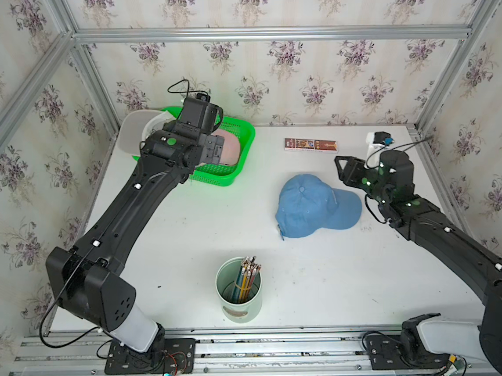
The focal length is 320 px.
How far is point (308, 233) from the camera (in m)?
0.909
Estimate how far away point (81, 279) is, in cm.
40.4
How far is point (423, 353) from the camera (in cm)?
64.1
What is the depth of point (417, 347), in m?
0.657
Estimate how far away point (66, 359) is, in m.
0.752
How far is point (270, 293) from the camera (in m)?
0.843
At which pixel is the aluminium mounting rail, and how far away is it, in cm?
(276, 353), 75.8 cm
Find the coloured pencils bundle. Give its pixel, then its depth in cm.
(250, 267), 69.9 cm
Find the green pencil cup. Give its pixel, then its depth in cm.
(243, 313), 72.5 cm
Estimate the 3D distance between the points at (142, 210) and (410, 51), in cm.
98.1
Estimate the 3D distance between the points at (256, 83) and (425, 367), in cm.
92.7
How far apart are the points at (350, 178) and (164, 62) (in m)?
0.715
